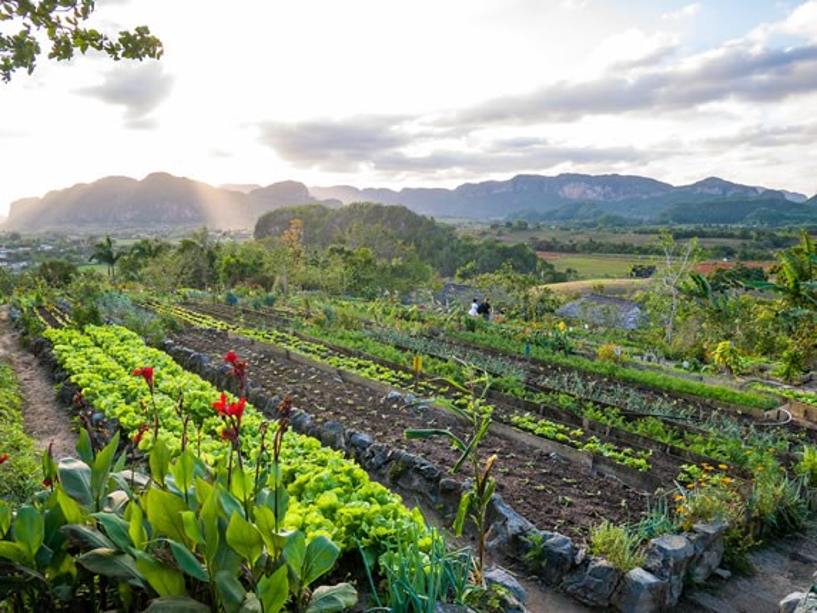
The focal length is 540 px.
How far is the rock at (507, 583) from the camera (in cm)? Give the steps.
Opposite edges: (485, 570), (525, 595)
Actual size ≈ 31.6 cm
Size in pixels = √((525 - 485)² + (595 - 570)²) = 47 px
Depth = focal length × actual size / size in pixels = 540 × 31.6 / 47 = 363.1 cm
